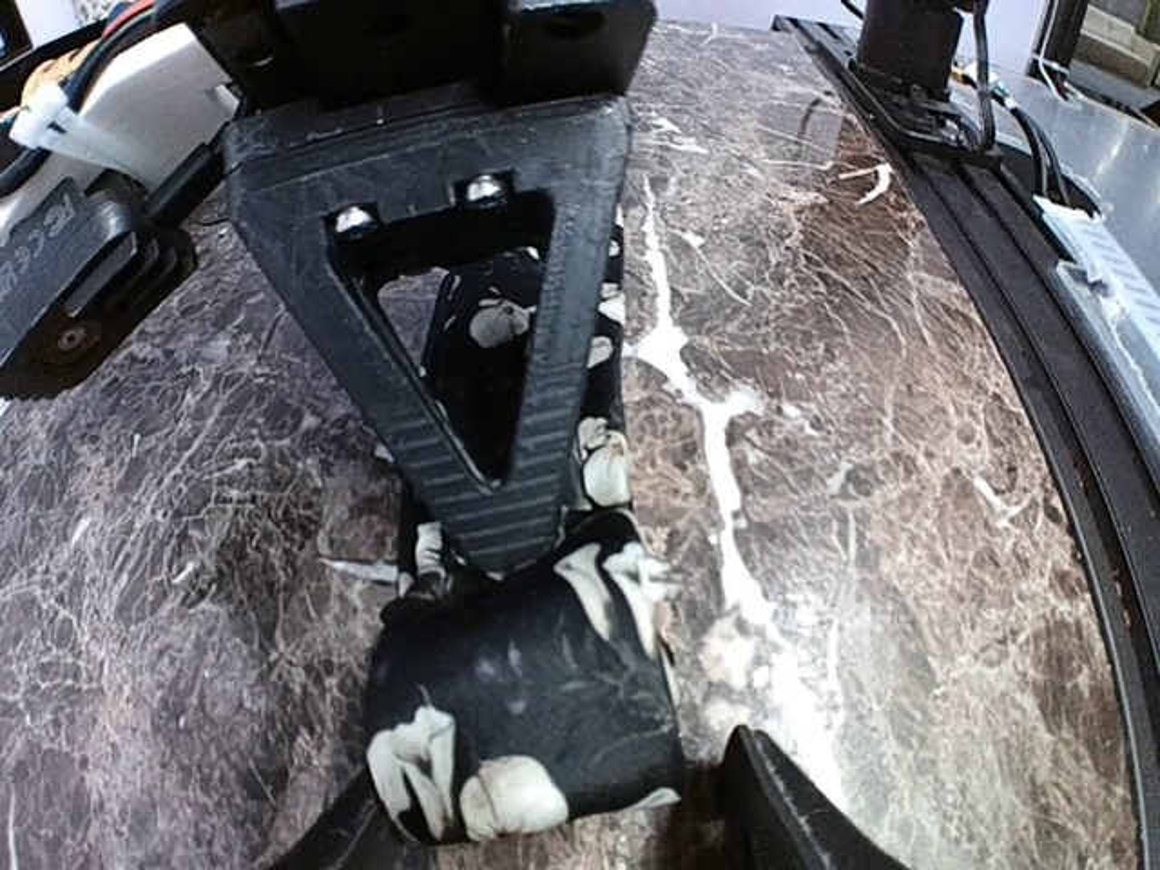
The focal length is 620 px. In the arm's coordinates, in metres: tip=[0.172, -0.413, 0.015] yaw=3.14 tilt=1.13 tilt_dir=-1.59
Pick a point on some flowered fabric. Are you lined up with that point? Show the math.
Flowered fabric: at (521, 716)
Spot straight below the gripper: (579, 767)
Gap right in the image ≈ -0.008 m
Gap up in the image ≈ 0.002 m
Image right, in the arm's axes = (cos(yaw), sin(yaw)) = (cos(3.14), sin(3.14)) = (-1.000, 0.002)
Image up, in the arm's axes = (-sin(yaw), cos(yaw)) = (-0.002, -1.000)
Move = gap right · image right + gap up · image up = -0.008 · (-1.000, 0.002) + 0.002 · (-0.002, -1.000) = (0.008, -0.002) m
Goal = tip + move = (0.172, -0.413) + (0.008, -0.002) = (0.180, -0.415) m
Distance to move = √(0.008² + (-0.002)²) = 0.008 m
Lined up (within 0.02 m)? 0.008 < 0.02, so yes
